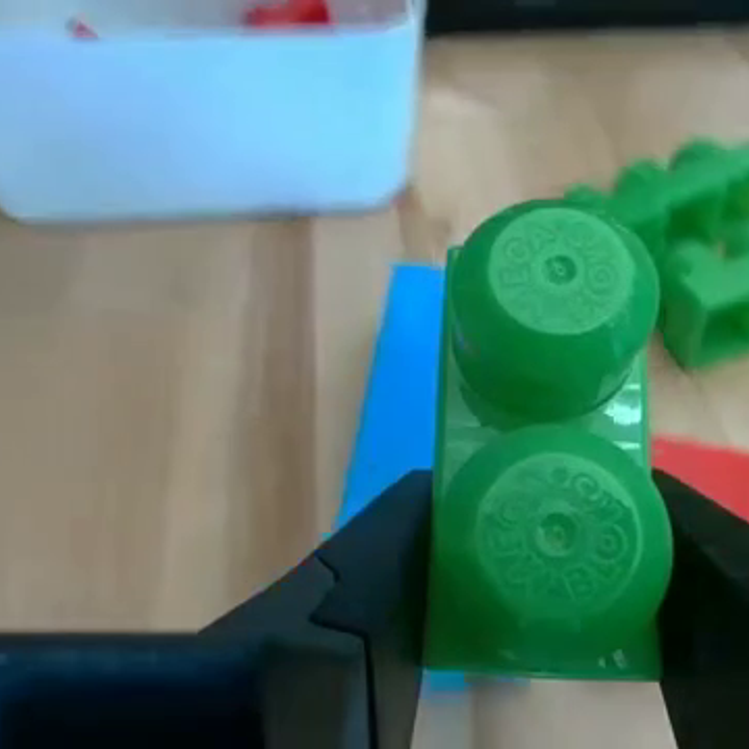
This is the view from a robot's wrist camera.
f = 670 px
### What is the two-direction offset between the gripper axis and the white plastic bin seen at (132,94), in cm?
12.7 cm left; 6.6 cm up.

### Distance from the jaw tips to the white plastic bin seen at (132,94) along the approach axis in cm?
15.5 cm.

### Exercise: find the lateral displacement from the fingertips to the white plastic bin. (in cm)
12.7 cm left.

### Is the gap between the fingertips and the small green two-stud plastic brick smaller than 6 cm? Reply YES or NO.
YES.

